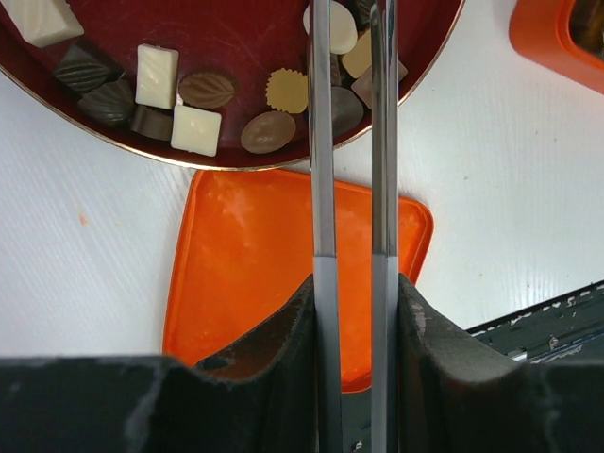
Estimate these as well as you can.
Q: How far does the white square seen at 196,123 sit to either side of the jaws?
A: Left: 10.0 cm
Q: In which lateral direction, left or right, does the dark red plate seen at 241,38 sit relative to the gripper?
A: Left
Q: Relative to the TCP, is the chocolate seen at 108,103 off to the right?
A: No
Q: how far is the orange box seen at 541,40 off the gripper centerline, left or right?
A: Right: 12.4 cm
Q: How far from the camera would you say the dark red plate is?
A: Approx. 25.5 cm
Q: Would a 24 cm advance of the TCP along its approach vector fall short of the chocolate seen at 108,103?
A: No
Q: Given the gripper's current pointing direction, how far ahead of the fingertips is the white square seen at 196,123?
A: Approx. 13.1 cm
